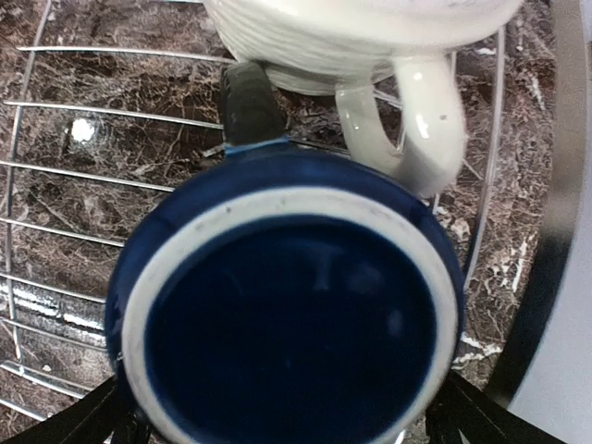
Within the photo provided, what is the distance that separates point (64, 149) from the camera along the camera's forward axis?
0.476 feet

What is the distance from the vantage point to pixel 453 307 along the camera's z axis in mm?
59

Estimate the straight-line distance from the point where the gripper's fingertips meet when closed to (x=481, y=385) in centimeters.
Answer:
21.7

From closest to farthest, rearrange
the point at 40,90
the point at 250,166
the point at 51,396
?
the point at 250,166 < the point at 40,90 < the point at 51,396

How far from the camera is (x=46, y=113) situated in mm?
140

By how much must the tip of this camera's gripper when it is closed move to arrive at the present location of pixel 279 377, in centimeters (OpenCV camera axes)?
(-0.2, -2.0, -3.4)

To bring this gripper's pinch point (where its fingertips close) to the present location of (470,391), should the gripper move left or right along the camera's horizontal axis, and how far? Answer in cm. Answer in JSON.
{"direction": "right", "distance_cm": 5.0}

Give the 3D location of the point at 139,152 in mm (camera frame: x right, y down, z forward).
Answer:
(-78, -37, 152)

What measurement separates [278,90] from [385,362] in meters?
0.14

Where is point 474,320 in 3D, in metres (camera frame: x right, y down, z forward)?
(0.136, 0.071, 0.195)

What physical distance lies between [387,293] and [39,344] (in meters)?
0.23

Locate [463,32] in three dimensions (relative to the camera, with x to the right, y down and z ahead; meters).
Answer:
(0.038, -0.041, 0.053)

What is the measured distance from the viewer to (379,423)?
6.1 cm

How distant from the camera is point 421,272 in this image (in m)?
0.06

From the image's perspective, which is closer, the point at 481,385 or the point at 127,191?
the point at 127,191

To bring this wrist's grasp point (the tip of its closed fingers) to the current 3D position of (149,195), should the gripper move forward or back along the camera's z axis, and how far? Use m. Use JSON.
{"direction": "forward", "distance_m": 0.062}

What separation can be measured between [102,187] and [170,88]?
0.07m

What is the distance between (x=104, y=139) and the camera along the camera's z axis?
14.8 centimetres

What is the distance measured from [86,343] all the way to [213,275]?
0.17 meters

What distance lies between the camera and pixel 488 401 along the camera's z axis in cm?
6.3

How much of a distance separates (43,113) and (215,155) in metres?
0.11

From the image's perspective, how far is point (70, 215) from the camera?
15.2cm

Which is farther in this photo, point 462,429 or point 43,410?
point 43,410

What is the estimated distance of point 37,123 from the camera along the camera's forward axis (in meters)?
0.14

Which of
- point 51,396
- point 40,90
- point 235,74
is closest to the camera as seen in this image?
point 235,74

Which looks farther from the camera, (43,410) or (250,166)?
(43,410)
